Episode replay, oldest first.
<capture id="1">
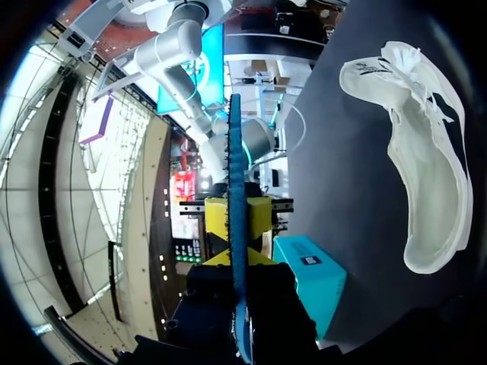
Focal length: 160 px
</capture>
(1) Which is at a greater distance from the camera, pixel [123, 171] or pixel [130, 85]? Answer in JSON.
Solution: {"value": "pixel [123, 171]"}
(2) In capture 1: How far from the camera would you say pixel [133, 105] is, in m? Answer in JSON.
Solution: {"value_m": 3.97}
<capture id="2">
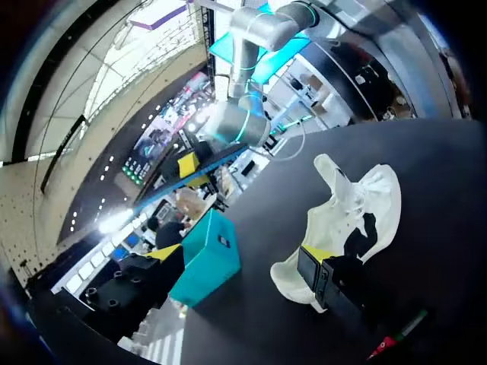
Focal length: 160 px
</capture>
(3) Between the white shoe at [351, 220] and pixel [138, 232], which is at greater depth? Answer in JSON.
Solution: {"value": "pixel [138, 232]"}
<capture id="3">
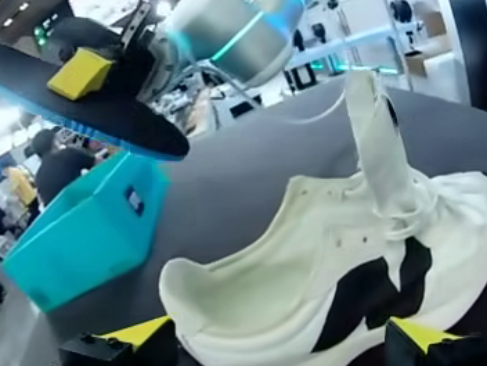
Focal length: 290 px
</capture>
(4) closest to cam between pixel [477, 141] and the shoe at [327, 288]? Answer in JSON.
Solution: {"value": "shoe at [327, 288]"}
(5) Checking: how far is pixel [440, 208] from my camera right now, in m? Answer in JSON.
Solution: {"value_m": 0.16}
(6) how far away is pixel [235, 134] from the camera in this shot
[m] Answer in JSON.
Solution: {"value_m": 0.88}
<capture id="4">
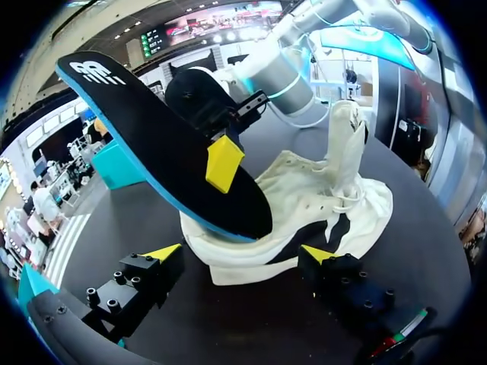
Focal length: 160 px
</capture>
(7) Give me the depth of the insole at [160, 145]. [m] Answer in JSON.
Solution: {"value_m": 0.09}
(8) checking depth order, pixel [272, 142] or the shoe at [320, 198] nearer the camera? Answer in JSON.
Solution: {"value": "shoe at [320, 198]"}
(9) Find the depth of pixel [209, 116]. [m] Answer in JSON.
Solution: {"value_m": 0.17}
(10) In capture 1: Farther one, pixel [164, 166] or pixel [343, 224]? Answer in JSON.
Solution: {"value": "pixel [164, 166]"}
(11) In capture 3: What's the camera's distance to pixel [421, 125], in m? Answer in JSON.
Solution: {"value_m": 0.44}
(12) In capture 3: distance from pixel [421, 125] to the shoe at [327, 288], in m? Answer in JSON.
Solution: {"value_m": 0.42}
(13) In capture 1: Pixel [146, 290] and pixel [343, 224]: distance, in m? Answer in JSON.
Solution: {"value_m": 6.58}
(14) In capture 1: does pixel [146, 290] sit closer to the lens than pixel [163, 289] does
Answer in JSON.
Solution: {"value": true}
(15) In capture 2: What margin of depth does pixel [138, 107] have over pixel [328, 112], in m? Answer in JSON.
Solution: {"value_m": 2.66}
